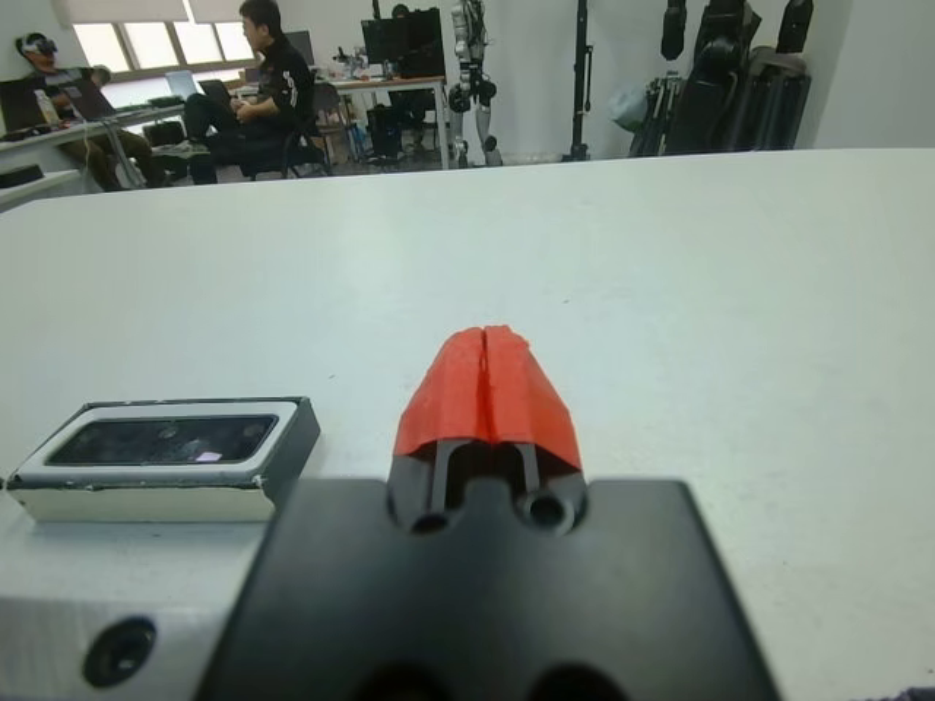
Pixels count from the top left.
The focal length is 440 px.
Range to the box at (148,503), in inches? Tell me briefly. Along the camera's viewing axis, the box at (148,503) is 6.1 in out.
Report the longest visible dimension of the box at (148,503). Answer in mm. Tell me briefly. Tip to tip, the box at (148,503) measures about 105 mm.
